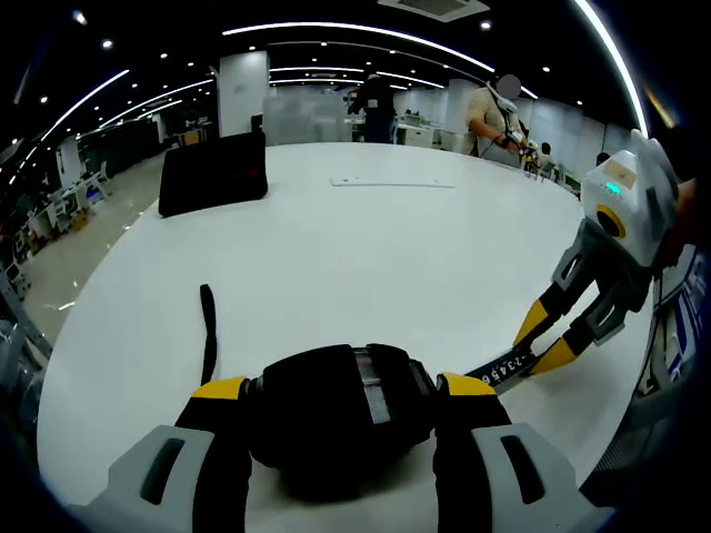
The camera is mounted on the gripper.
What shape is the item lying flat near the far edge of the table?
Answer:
A long, thin strip
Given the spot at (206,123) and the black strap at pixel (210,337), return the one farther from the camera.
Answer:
the spot at (206,123)
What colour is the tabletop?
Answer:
The tabletop is white.
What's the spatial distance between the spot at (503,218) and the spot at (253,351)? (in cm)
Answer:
around 51.1 cm
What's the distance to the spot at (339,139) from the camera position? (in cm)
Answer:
around 123.4 cm
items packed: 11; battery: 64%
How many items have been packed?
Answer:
11 items
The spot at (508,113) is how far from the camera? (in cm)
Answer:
around 102.5 cm
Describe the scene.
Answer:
A gripper holds a dark, rounded object over a table in a large office-like room, while a second gripper on the right holds a dark strip marked with numbers. A black case-like item and a thin pale strip lie further back on the table. People and desks are visible in the background under long ceiling lights.
